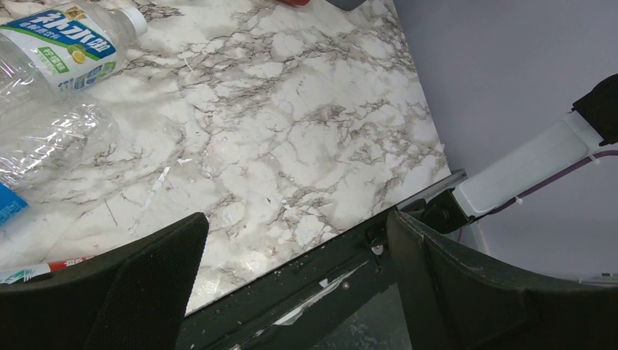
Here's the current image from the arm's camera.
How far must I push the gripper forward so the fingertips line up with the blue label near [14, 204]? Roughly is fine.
7 cm
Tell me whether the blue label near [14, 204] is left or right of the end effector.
left
